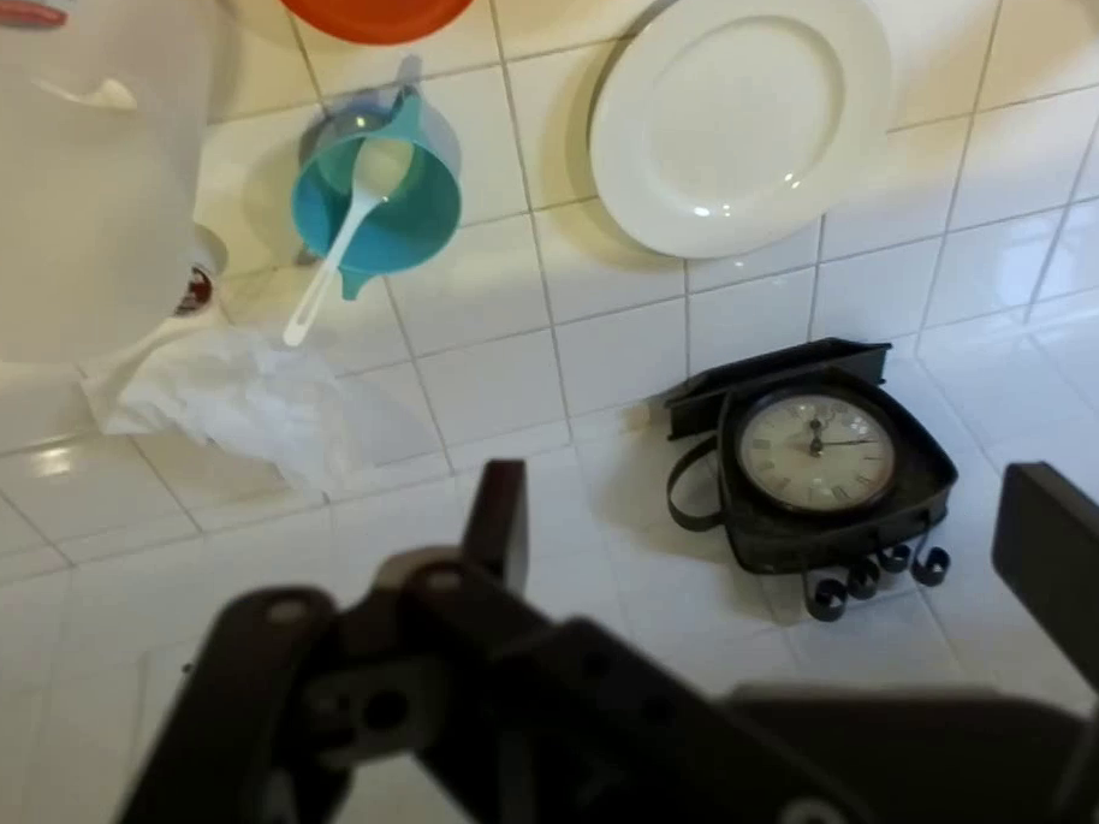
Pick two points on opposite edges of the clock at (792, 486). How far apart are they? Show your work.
True size ~ 21.0 cm
Edge pixels: (680, 524), (935, 440)
Size in pixels = sqrt((935 - 680)**2 + (524 - 440)**2) = 268 px
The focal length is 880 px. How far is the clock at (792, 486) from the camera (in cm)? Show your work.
Distance = focal length * true size / size in pixels = 880 * 21.0 / 268 = 69.0 cm
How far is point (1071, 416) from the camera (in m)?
0.760
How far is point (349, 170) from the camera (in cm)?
53.2
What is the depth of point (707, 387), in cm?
74.6
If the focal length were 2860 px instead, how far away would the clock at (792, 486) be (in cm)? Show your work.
Distance = focal length * true size / size in pixels = 2860 * 21.0 / 268 = 224.1 cm
